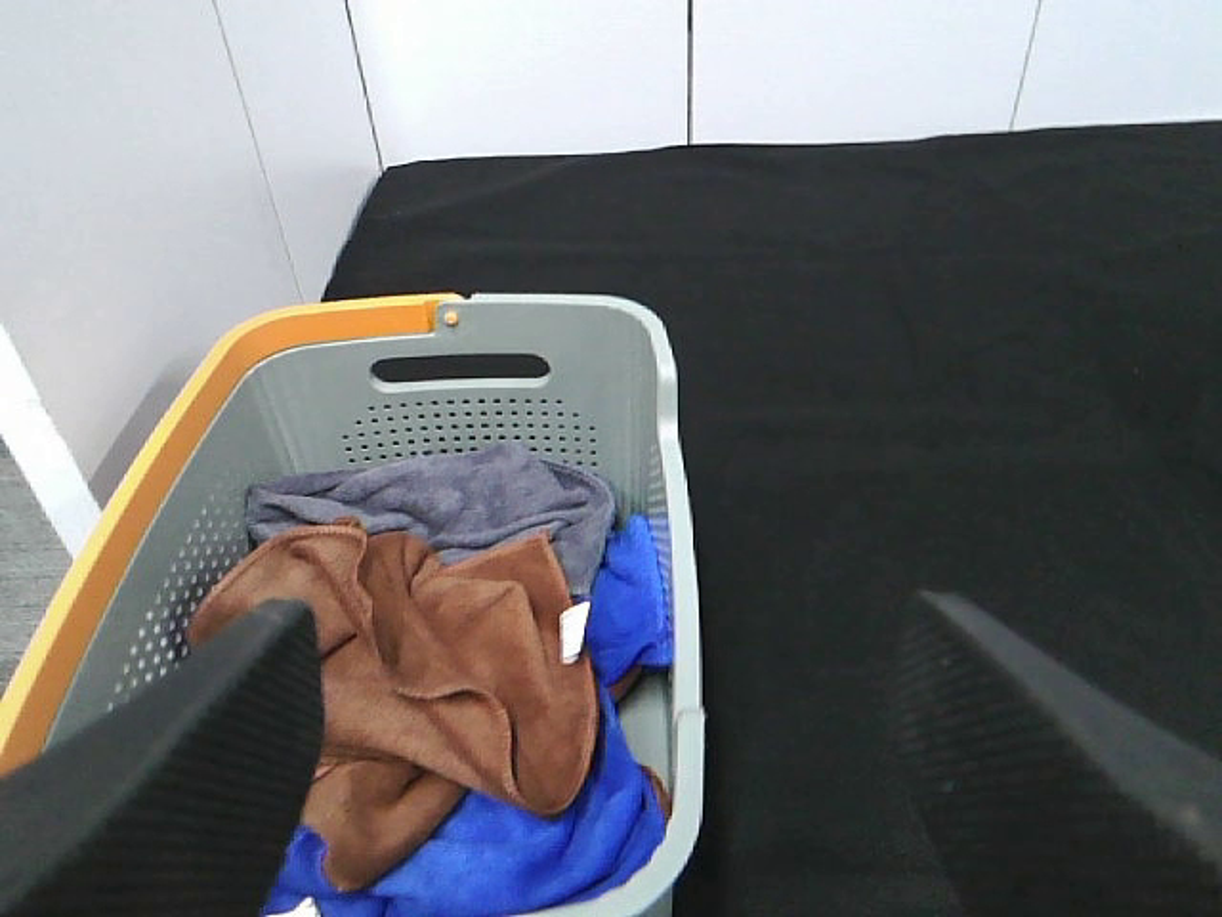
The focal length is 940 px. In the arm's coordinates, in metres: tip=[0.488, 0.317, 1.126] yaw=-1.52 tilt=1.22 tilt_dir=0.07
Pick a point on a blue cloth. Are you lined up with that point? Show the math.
Blue cloth: pixel (554, 833)
Going straight down, the gripper lands: below the image
Offset right in the image ≈ -0.038 m
Offset up in the image ≈ 0.133 m
Image right, in the arm's axes = (cos(yaw), sin(yaw)) = (cos(-1.52), sin(-1.52)) = (0.051, -0.999)
Image up, in the arm's axes = (-sin(yaw), cos(yaw)) = (0.999, 0.051)
Move = offset right · image right + offset up · image up = -0.038 · (0.051, -0.999) + 0.133 · (0.999, 0.051) = (0.131, 0.045) m
Target = tip + move = (0.488, 0.317) + (0.131, 0.045) = (0.619, 0.362) m
Distance to move = √(0.131² + 0.045²) = 0.139 m
Lined up (within 0.02 m)? 0.139 ≥ 0.02, so no
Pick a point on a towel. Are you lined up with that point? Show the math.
Towel: pixel (459, 669)
Going straight down, the gripper lands: below the image
Offset right in the image ≈ -0.087 m
Offset up in the image ≈ 0.206 m
Image right, in the arm's axes = (cos(yaw), sin(yaw)) = (cos(-1.52), sin(-1.52)) = (0.051, -0.999)
Image up, in the arm's axes = (-sin(yaw), cos(yaw)) = (0.999, 0.051)
Move = offset right · image right + offset up · image up = -0.087 · (0.051, -0.999) + 0.206 · (0.999, 0.051) = (0.201, 0.097) m
Target = tip + move = (0.488, 0.317) + (0.201, 0.097) = (0.689, 0.414) m
Distance to move = √(0.201² + 0.097²) = 0.223 m
Lined up (within 0.02 m)? 0.223 ≥ 0.02, so no
